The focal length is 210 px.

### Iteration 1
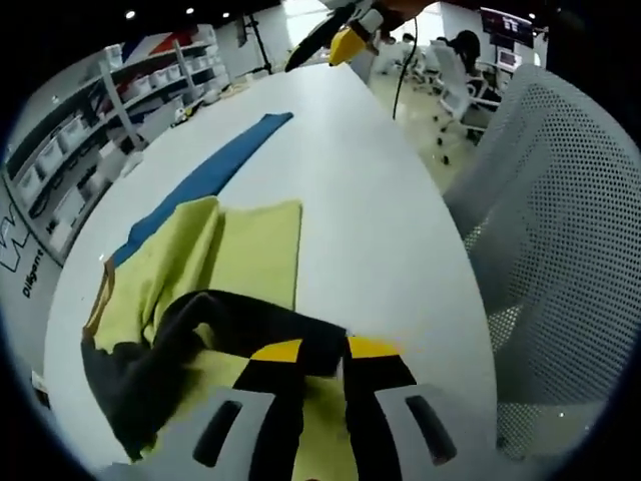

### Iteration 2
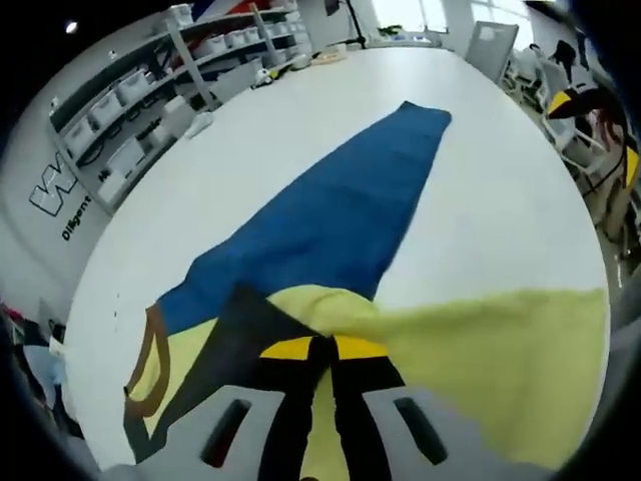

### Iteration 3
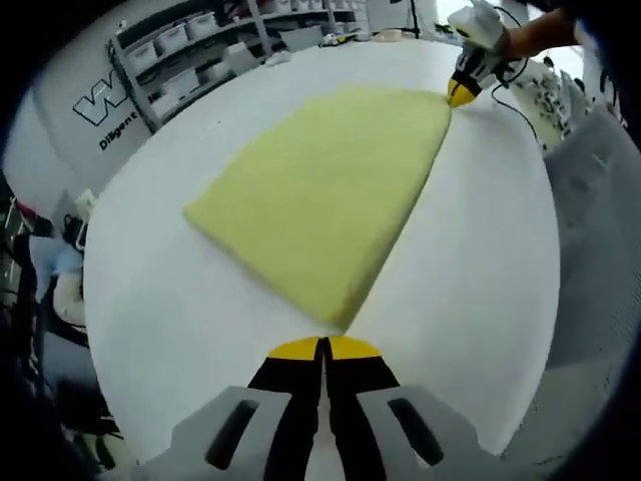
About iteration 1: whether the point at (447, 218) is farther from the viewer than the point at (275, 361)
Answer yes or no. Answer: yes
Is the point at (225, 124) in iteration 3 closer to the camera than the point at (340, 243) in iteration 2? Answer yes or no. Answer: no
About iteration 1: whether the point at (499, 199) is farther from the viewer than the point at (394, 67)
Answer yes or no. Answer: no
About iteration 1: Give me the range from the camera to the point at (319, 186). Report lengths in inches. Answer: approximately 8.6in
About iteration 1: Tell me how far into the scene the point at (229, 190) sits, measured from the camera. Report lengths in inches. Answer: approximately 9.8in
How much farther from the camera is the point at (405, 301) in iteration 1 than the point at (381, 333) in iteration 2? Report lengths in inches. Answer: 0.8in
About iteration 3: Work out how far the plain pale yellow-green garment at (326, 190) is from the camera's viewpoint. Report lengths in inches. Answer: approximately 7.6in
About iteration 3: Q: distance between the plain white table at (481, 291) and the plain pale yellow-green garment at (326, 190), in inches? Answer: approximately 6.2in
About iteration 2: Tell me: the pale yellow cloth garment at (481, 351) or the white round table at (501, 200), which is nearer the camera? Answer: the pale yellow cloth garment
